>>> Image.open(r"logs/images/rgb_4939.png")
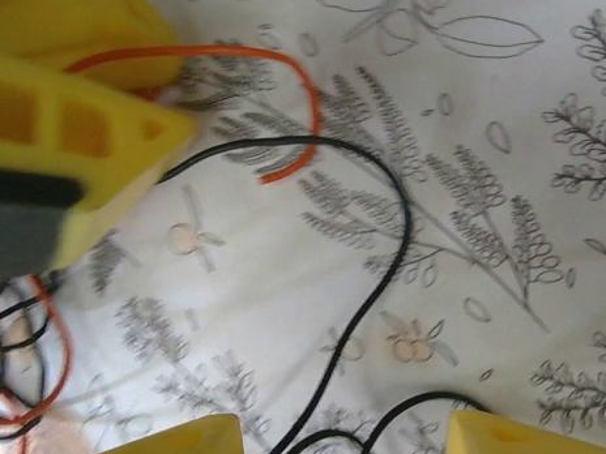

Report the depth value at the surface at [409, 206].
Around 0.11 m.
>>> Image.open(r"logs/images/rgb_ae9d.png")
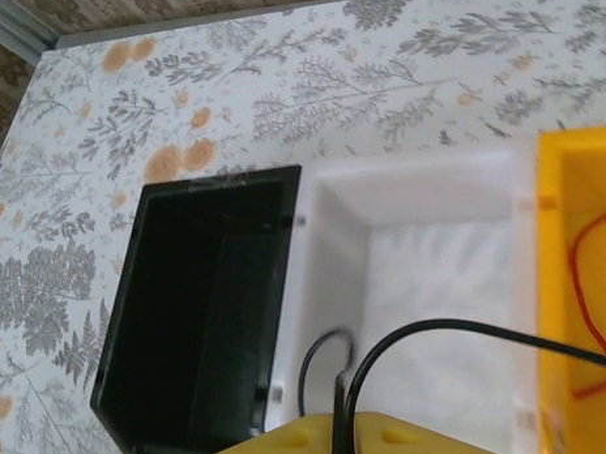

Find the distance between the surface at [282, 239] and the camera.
Around 0.27 m.
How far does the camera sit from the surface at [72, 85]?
Around 0.59 m.
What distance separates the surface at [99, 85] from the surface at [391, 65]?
Around 0.34 m.
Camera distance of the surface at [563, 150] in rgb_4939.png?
Around 0.10 m.
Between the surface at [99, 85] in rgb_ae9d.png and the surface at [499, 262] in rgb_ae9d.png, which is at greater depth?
The surface at [99, 85] in rgb_ae9d.png.
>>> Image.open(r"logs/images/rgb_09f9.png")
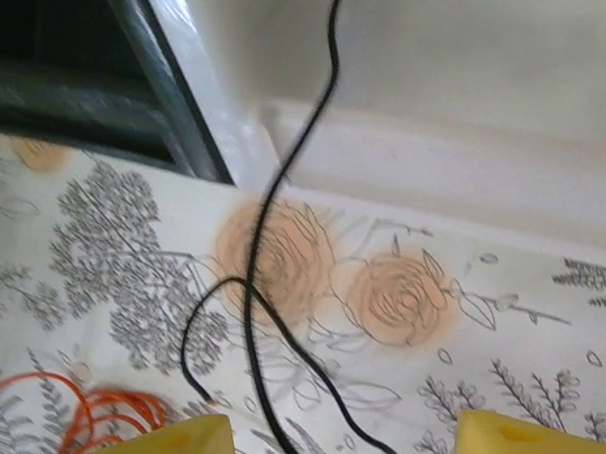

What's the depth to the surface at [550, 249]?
Around 0.10 m.
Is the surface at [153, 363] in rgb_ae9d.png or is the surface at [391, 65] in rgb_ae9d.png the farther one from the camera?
The surface at [391, 65] in rgb_ae9d.png.
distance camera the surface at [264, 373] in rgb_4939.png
Around 0.13 m.
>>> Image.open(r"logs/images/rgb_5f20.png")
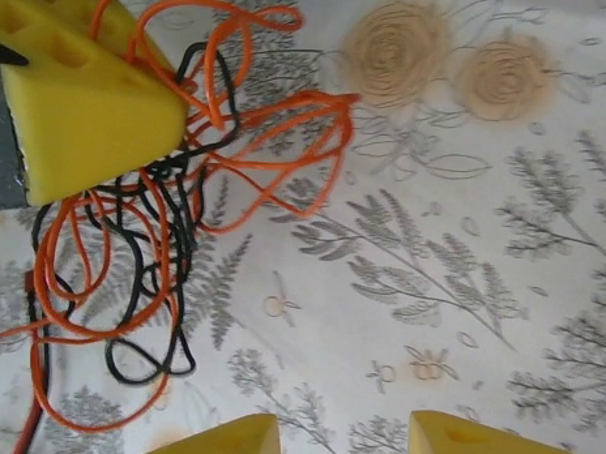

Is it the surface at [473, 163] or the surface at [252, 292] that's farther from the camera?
The surface at [252, 292].
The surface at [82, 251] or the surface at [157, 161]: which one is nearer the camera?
The surface at [157, 161].
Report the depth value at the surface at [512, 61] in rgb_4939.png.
Around 0.10 m.
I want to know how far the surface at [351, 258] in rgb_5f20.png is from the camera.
Around 0.18 m.
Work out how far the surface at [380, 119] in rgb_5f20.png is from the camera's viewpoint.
Around 0.18 m.
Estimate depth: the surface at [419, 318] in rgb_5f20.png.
Around 0.17 m.
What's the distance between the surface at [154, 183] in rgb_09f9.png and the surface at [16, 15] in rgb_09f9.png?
Around 0.08 m.
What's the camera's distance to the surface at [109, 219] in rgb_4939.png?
Around 0.10 m.
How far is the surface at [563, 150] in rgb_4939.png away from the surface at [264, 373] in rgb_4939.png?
Around 0.09 m.
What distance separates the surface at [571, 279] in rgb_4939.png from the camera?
Around 0.10 m.
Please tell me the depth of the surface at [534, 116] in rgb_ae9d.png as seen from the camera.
Around 0.31 m.
